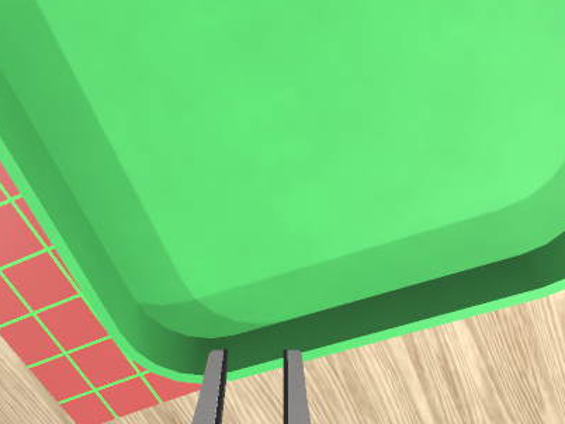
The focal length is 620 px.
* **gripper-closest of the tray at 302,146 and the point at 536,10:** tray
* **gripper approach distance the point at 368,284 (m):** 0.17
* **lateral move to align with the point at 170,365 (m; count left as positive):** 0.06
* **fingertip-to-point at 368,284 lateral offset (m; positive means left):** -0.06
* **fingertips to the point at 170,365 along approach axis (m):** 0.14
